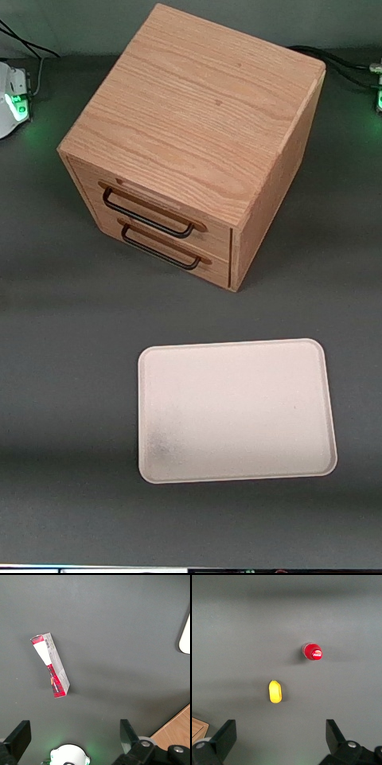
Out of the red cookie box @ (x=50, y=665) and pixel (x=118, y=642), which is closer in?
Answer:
Pretty sure it's the red cookie box @ (x=50, y=665).
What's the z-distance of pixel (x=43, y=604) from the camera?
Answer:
Maybe 0.513 m.
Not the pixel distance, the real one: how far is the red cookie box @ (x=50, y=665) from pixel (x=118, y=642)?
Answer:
Estimated: 0.252 m.
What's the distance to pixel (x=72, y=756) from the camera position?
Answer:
Its depth is about 0.648 m.
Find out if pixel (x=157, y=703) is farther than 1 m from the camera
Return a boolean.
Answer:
False
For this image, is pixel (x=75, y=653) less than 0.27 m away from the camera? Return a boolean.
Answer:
False
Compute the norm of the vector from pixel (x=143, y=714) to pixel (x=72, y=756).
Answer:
Around 0.351 m, point to point.
